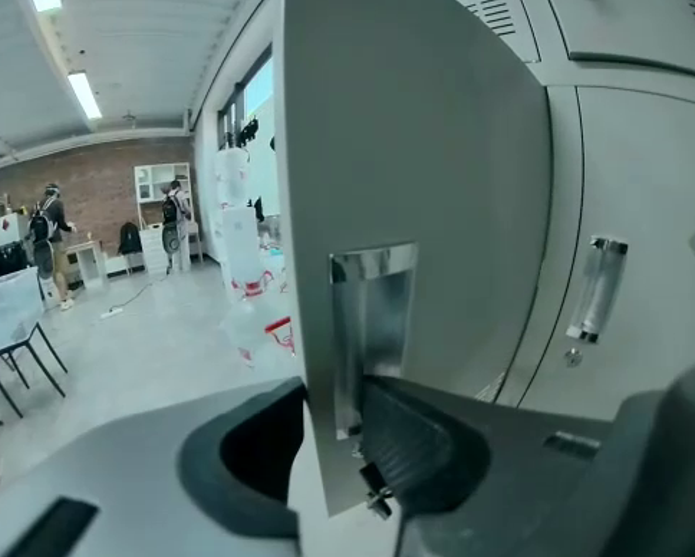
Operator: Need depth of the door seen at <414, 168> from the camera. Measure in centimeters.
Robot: Close to 9.3 cm.
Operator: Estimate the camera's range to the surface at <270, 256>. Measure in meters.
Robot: Its depth is about 1.979 m.
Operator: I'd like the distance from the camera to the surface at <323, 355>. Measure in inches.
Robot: Estimated at 3.8 in.
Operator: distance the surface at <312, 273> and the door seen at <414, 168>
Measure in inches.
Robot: Somewhere around 2.7 in.
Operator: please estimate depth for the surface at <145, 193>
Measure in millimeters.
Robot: I'd say 2751 mm.
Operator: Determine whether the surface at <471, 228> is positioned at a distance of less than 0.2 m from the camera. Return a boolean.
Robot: True
